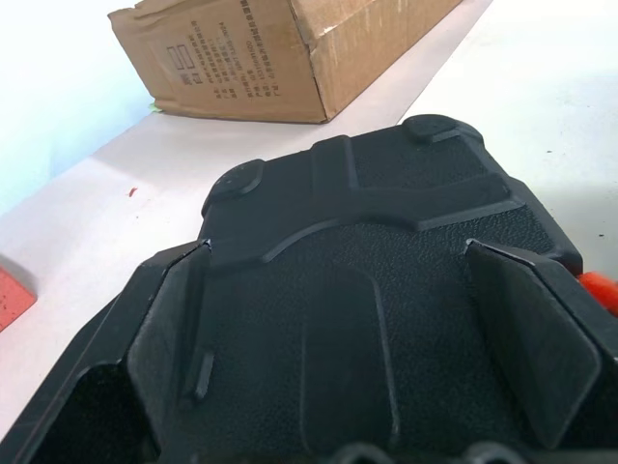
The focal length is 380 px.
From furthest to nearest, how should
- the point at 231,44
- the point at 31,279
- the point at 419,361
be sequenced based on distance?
the point at 231,44
the point at 31,279
the point at 419,361

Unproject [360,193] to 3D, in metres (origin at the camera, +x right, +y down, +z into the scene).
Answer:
(0.017, -0.014, 0.129)

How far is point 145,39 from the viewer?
38.3 cm

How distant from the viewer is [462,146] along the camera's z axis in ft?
0.460

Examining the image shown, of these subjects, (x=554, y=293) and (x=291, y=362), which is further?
(x=291, y=362)

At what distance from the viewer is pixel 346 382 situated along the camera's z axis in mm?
81

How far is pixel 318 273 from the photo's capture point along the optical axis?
10.7 centimetres

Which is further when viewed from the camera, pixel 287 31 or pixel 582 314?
pixel 287 31

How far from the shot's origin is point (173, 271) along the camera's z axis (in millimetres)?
76

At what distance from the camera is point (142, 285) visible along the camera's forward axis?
2.78 inches

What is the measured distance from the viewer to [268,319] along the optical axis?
0.100m

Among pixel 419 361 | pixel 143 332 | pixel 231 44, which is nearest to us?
pixel 143 332

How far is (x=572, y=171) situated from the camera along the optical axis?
0.610 ft

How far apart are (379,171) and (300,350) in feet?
0.247

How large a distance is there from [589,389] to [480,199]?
0.063m

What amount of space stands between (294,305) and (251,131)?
0.873ft

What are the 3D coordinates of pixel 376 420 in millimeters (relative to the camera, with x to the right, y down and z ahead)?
(13, 36, 75)

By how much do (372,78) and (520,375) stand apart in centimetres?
31.1

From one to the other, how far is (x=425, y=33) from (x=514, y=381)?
0.400 meters

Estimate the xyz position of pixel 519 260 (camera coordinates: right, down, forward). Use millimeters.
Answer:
(44, 5, 78)

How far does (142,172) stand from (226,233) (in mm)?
244

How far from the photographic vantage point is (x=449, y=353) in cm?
8.3

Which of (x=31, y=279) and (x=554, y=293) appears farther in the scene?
(x=31, y=279)
